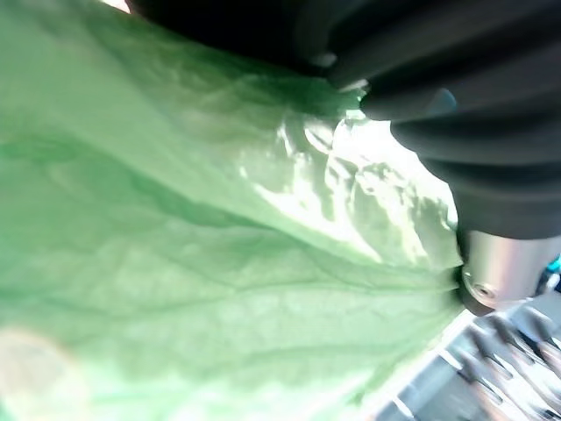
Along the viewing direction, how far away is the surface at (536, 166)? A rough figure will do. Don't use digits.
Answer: Seven centimetres.
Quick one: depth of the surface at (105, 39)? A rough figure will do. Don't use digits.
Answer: Nine centimetres.
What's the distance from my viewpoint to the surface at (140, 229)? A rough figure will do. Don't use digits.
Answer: Nine centimetres.
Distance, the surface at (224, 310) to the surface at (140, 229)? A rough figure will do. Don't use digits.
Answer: Four centimetres.
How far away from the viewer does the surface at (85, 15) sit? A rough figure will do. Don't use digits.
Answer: Nine centimetres.
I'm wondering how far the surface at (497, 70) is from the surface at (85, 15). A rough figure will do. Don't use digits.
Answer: Fifteen centimetres.
